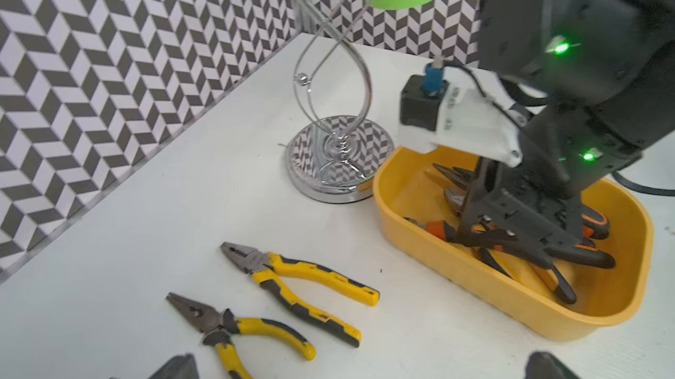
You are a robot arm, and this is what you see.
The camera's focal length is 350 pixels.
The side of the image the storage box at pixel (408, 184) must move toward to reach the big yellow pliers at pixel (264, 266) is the left.
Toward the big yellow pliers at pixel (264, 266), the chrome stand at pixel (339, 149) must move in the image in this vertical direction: down.
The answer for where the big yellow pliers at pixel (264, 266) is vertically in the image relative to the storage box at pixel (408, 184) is down.
